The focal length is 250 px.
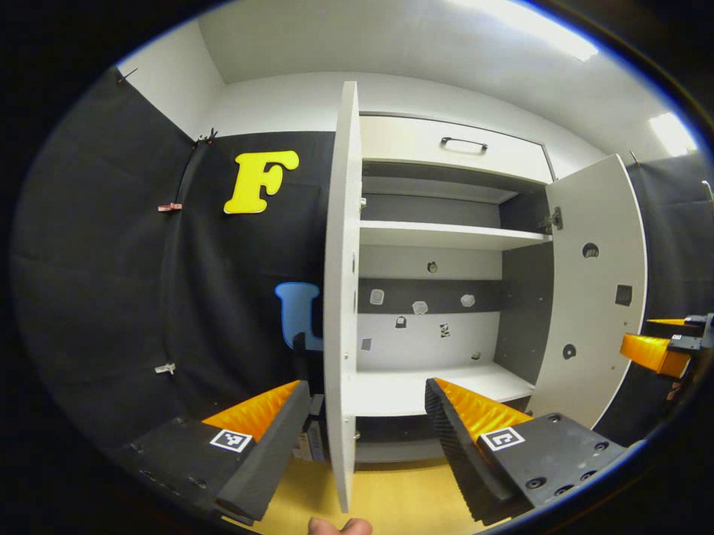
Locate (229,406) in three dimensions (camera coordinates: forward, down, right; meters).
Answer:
(0.771, 0.681, -0.560)

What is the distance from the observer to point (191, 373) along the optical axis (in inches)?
29.01

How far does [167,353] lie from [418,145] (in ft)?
3.78

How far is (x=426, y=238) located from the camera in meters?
0.56

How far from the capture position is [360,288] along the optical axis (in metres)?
0.75

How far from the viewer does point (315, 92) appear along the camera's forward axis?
37.60 inches

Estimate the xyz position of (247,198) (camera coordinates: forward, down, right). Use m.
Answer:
(0.825, -0.301, -0.423)

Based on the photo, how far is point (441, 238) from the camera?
0.55 meters

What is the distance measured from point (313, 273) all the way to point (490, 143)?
0.72m

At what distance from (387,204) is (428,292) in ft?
1.14

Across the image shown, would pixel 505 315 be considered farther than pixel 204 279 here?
No

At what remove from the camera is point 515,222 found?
0.62 meters

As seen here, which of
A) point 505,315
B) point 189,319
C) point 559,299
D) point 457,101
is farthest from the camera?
point 457,101

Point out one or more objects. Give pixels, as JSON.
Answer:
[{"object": "shoe cabinet", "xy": [442, 222]}]

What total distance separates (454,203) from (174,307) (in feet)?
3.69

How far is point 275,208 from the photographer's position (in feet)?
2.75

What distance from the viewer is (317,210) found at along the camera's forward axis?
2.792 ft

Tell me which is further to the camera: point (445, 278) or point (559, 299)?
point (445, 278)
